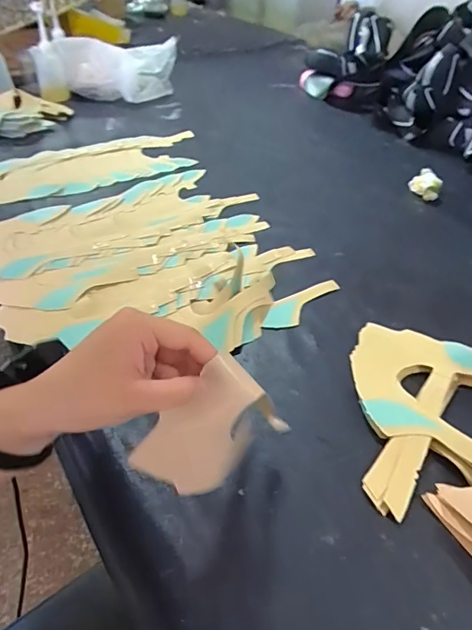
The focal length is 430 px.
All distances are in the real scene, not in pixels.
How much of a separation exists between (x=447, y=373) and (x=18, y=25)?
1.293m

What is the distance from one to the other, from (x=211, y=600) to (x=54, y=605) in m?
0.282

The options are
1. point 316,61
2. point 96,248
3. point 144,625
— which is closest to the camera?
point 144,625

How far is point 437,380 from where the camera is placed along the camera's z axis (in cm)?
45.3

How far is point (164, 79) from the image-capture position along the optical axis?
1073 millimetres

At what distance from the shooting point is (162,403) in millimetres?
259

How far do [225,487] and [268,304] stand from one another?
0.771ft

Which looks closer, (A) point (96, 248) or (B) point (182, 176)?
(A) point (96, 248)

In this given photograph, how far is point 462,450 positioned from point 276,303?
10.35 inches

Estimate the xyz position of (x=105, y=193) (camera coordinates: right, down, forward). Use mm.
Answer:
(-223, -208, 740)

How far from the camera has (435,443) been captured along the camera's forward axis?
0.401 meters

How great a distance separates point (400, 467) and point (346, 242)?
372 millimetres

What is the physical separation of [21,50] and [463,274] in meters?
1.138

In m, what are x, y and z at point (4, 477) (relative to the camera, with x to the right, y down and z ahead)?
(-0.588, 0.412, 1.102)

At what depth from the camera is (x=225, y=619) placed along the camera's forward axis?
30.7 cm

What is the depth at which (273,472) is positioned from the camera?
38.7 centimetres

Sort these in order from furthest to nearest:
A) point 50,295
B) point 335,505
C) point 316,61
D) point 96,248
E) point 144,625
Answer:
point 316,61
point 96,248
point 50,295
point 335,505
point 144,625

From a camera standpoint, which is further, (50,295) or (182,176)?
(182,176)

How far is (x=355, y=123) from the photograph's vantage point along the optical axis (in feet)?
3.355

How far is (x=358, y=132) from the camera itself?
991 millimetres

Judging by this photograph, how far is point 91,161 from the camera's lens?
82.3 cm

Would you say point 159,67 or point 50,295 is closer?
point 50,295

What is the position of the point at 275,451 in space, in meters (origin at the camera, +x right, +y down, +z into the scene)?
(0.037, 0.127, 0.403)
